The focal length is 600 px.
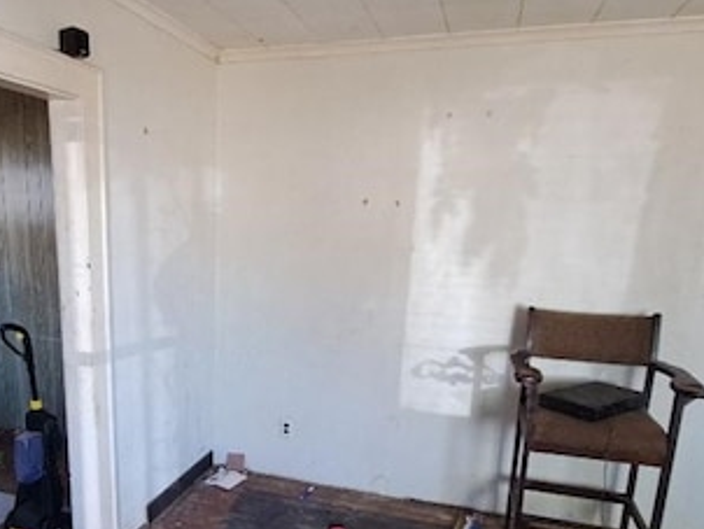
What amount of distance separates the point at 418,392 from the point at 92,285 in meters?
1.71

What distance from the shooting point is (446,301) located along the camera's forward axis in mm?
3079

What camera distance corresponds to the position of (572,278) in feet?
9.68

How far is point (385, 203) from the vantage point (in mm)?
3118

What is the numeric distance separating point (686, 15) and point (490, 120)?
0.77 m

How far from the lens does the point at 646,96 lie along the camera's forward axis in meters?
2.88

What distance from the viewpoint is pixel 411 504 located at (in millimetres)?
3103

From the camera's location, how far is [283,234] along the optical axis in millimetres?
3236

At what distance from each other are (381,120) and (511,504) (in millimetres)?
1945

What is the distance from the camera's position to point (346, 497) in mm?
3135

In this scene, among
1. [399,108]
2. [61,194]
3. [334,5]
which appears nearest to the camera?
[61,194]

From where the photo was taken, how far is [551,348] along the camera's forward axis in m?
2.82

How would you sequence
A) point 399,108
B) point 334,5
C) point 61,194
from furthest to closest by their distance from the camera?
1. point 399,108
2. point 334,5
3. point 61,194

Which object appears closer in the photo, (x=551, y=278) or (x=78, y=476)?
(x=78, y=476)

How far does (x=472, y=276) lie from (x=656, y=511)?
4.12 feet

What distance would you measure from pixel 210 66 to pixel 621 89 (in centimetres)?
188

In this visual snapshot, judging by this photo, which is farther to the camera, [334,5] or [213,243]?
[213,243]

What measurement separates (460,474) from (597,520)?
0.65 m

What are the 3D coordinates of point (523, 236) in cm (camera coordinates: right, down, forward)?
(75, -9, 299)

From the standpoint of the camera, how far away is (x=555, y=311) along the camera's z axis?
292cm

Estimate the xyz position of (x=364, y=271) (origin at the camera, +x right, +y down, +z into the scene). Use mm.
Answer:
(41, 61, 3161)

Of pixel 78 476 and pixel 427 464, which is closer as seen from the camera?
pixel 78 476

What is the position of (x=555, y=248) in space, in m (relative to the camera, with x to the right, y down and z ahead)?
(0.89, -0.04, 2.96)
